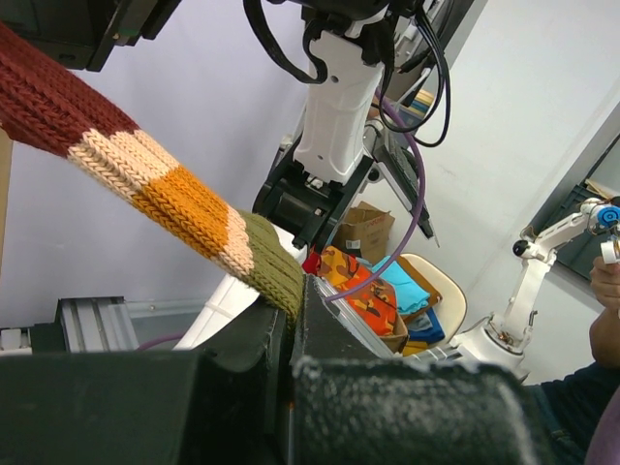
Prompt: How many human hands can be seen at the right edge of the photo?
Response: One

Prompt: For this image, is the camera closer to the sock located at (x=146, y=174) or not, when compared with pixel (x=534, y=90)? Reply YES or NO.
Response: YES.

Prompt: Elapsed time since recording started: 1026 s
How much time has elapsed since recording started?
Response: 1026 s

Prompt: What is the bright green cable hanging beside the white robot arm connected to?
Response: The brightly coloured cable beside the white robot arm is purple, not green, and what it connects to isn't clear.

Prompt: What's the distance from my viewpoint to pixel (x=158, y=241)? I need it in cm. Just the number.
Response: 60.8

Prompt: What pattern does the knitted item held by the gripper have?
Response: Wide coloured stripes

